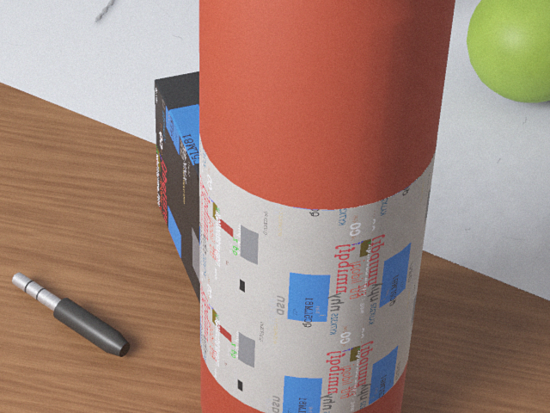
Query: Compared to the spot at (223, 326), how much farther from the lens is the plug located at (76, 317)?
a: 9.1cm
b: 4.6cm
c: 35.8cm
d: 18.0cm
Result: a
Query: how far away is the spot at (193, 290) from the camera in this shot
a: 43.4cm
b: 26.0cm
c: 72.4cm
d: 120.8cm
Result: c
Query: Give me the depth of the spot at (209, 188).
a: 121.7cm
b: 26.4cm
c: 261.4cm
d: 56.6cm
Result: d
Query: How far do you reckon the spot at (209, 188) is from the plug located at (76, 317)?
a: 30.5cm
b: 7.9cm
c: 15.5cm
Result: c
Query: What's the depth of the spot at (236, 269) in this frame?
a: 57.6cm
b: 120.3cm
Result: a
